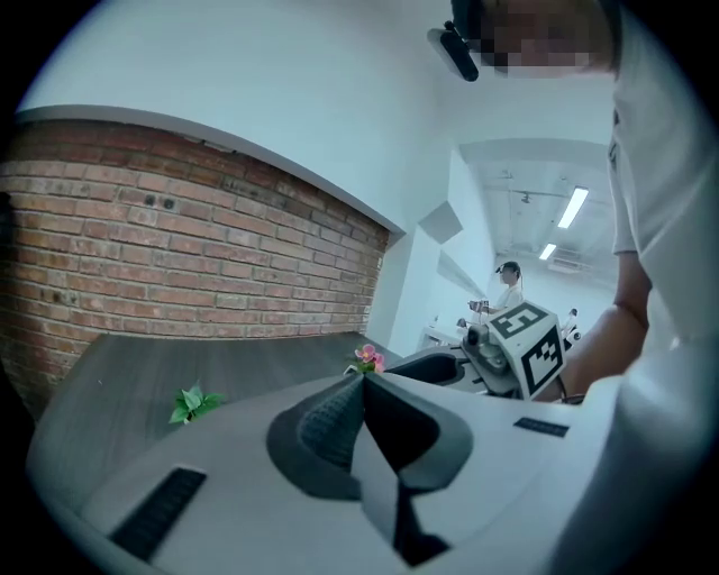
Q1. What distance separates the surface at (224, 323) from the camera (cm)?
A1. 52.5 cm

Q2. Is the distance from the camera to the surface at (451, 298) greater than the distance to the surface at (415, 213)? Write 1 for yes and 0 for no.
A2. 1

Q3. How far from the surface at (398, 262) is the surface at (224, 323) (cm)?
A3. 90.8 cm

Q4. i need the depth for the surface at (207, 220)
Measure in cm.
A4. 42.7 cm

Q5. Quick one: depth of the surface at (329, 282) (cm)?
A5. 82.5 cm

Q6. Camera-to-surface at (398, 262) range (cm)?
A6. 98.4 cm

